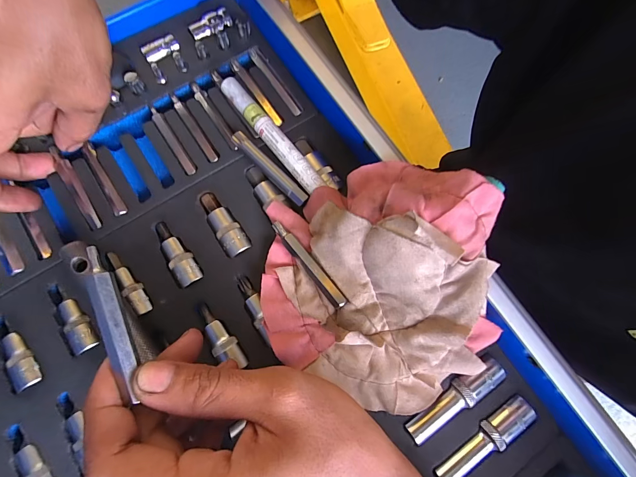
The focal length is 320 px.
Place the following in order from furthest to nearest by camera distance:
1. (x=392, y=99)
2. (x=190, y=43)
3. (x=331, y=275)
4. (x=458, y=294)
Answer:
(x=392, y=99) → (x=190, y=43) → (x=331, y=275) → (x=458, y=294)

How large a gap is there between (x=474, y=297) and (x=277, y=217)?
14.0 centimetres

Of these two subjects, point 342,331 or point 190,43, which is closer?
point 342,331

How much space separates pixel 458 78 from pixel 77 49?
101.6 centimetres

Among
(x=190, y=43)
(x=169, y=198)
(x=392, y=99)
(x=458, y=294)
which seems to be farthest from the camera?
(x=392, y=99)

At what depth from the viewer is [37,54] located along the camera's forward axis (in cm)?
16.4

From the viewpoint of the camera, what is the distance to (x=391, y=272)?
193mm

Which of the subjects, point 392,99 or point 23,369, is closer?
point 23,369

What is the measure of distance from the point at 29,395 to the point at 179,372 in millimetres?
142

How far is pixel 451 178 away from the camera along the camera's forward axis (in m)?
0.190

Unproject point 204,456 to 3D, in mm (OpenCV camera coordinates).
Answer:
(-45, 87, 127)

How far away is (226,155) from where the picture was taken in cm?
24.9

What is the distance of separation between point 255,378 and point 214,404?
2.1 cm

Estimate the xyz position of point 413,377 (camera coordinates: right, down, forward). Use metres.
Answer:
(0.062, 0.091, 0.208)

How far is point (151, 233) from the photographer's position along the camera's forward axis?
0.235 metres

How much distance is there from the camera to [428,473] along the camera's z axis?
0.670 feet

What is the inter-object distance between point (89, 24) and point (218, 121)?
9.6 centimetres

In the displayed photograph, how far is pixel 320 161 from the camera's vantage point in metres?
0.253

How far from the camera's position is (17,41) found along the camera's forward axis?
15.8 cm

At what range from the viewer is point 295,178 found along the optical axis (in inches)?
9.36

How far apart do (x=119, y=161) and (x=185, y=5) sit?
151 millimetres

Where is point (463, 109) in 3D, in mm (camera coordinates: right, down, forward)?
(432, -383, 942)

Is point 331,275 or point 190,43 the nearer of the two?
point 331,275
